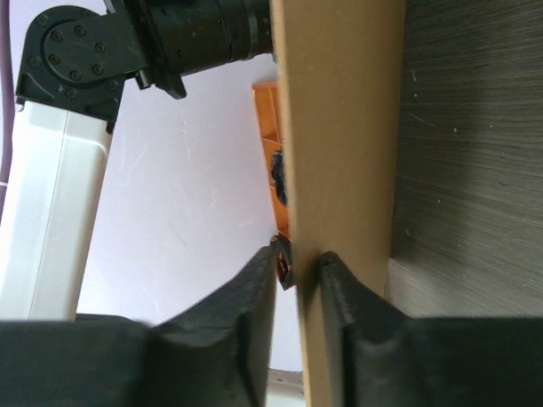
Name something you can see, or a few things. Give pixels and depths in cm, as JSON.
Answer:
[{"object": "board", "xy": [337, 126], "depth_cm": 15.4}]

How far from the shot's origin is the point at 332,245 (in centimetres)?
16.0

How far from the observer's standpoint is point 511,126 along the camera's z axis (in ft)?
0.86

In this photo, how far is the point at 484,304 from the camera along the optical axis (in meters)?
0.33

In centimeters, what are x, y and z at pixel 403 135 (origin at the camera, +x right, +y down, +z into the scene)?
(13.3, -6.8, 37.6)

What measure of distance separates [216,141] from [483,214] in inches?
16.97

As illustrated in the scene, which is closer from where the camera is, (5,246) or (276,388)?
(5,246)

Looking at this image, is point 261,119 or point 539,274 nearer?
point 539,274

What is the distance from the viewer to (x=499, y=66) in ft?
0.85

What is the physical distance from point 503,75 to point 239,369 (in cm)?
27.6

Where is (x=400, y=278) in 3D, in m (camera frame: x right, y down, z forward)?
(0.156, 0.091, 0.451)

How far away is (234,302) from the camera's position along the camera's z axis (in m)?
0.09

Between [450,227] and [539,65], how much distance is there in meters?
0.16

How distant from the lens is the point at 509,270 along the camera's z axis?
294mm

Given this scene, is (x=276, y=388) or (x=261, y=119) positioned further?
(x=261, y=119)

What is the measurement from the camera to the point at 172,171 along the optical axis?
2.024ft

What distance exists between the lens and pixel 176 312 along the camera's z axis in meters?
0.67

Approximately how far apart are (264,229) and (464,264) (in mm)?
403
